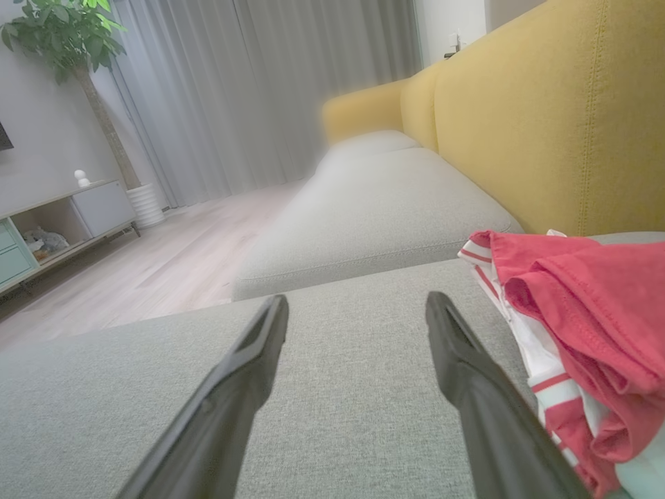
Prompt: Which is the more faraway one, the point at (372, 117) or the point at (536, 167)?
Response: the point at (372, 117)

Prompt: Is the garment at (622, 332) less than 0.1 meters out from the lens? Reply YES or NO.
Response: NO

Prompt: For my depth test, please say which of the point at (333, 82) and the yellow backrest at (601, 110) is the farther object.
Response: the point at (333, 82)

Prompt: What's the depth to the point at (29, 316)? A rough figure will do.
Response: approx. 1.8 meters

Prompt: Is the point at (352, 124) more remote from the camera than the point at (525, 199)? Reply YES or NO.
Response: YES

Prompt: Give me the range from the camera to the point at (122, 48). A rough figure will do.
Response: approx. 2.8 meters

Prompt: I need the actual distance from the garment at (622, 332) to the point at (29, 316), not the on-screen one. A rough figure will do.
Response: approx. 2.4 meters

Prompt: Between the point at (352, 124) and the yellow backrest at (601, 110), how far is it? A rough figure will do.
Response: approx. 2.4 meters

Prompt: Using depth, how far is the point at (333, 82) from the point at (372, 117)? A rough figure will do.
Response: approx. 1.0 meters

